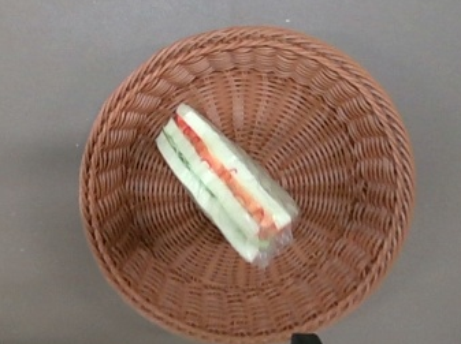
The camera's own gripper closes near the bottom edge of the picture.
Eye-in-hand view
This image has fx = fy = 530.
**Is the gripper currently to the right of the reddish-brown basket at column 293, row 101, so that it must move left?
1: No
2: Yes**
1

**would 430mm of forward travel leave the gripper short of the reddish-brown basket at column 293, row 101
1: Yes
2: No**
2

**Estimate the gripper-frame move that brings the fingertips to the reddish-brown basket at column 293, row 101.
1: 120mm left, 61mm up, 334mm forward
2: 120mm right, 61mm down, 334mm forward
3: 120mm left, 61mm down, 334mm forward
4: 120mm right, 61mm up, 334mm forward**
4

